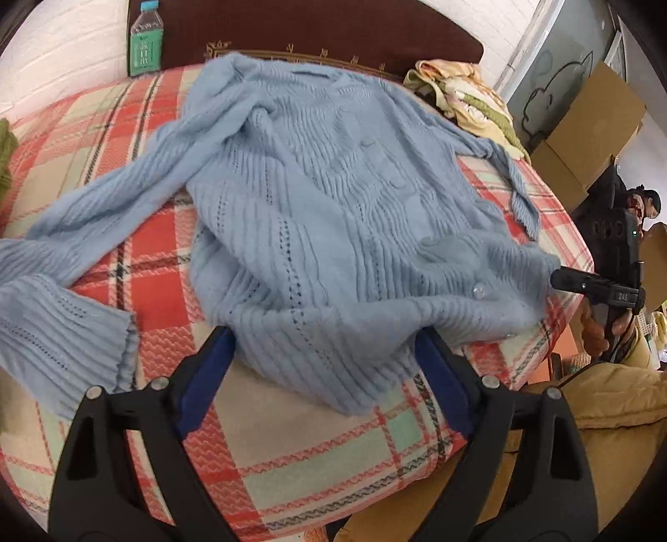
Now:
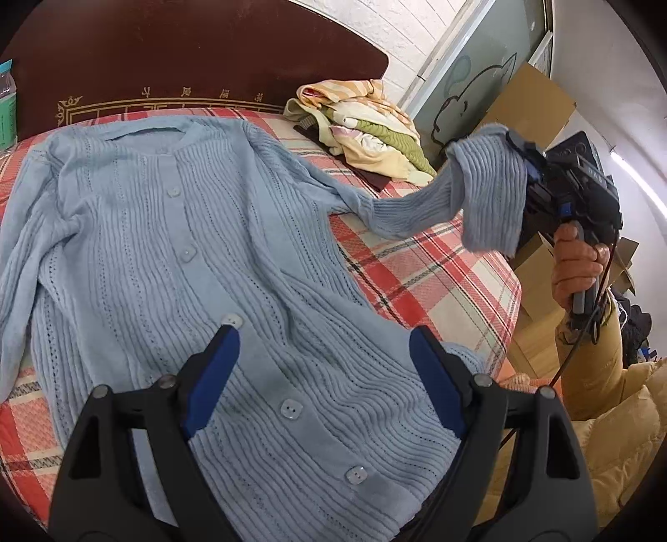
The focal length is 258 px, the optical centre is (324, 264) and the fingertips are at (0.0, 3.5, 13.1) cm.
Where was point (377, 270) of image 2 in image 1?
[487, 195]
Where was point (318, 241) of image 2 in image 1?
[450, 166]
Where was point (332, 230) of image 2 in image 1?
[457, 162]
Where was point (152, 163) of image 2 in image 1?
[320, 91]
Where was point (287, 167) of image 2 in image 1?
[419, 115]
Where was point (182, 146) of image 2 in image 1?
[339, 86]
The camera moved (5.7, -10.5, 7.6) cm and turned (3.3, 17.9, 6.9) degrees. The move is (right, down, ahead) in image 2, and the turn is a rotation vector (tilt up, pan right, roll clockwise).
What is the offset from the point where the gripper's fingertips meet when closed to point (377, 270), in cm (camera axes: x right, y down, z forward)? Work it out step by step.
Same point in image 1: (487, 195)
Lens distortion: too large to triangulate
Estimated depth ~ 28.3 cm
Right of the camera = (x - centre x) * depth / focal length = (377 - 324) * 28.3 / 258 = 5.8 cm
Down from the camera = (y - centre y) * depth / focal length = (270 - 264) * 28.3 / 258 = 0.7 cm
From the fingertips = (right, down, depth) - fingertips = (5.8, 0.7, 28.3) - (0.0, 3.5, 13.1) = (5.8, -2.8, 15.2) cm
Would closing now pinch that exact spot? no
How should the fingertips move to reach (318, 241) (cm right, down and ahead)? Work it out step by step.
Same point in image 1: (450, 166)
Lens distortion: too large to triangulate
Estimated depth ~ 25.9 cm
Right of the camera = (x - centre x) * depth / focal length = (318 - 324) * 25.9 / 258 = -0.6 cm
Down from the camera = (y - centre y) * depth / focal length = (241 - 264) * 25.9 / 258 = -2.3 cm
From the fingertips = (right, down, depth) - fingertips = (-0.6, -2.3, 25.9) - (0.0, 3.5, 13.1) = (-0.6, -5.8, 12.8) cm
Would closing now pinch that exact spot? no
